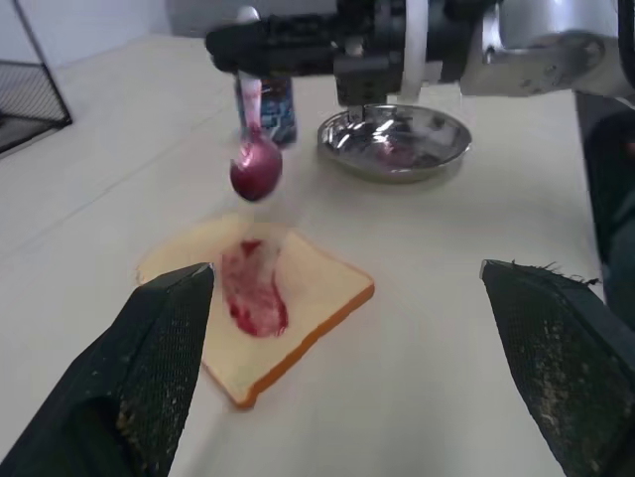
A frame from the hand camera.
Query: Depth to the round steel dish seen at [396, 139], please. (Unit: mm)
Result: approximately 384 mm
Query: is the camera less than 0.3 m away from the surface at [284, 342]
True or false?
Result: true
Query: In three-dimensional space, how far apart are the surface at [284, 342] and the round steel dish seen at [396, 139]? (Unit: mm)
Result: approximately 253 mm
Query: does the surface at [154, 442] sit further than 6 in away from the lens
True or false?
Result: false
